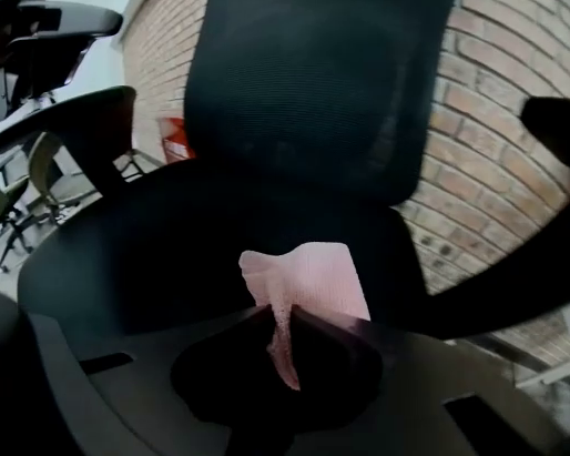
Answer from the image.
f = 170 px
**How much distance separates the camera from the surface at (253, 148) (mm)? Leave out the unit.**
292

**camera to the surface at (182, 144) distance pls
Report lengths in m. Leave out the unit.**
0.492

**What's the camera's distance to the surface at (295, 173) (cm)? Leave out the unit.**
30.1

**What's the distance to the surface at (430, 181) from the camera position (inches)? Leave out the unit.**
13.1

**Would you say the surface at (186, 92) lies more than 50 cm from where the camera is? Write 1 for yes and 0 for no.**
0

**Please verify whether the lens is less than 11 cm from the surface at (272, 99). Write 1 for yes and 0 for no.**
0

